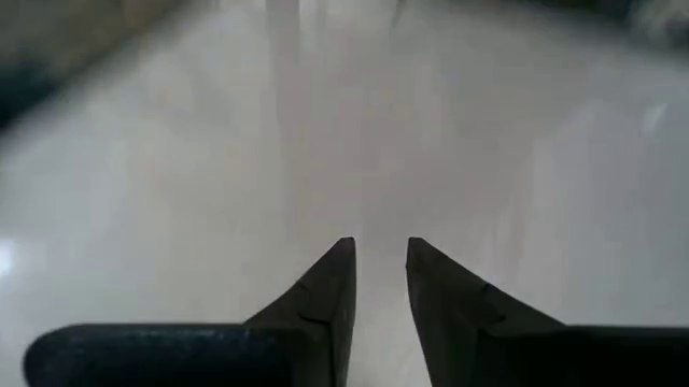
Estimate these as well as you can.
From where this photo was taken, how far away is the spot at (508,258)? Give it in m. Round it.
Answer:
0.19m
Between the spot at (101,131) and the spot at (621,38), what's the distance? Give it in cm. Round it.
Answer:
46cm
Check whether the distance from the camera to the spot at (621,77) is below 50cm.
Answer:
Yep
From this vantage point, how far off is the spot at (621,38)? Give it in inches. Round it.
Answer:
13in
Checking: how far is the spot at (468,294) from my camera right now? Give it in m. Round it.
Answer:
0.07m
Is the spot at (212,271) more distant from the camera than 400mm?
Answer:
Nope
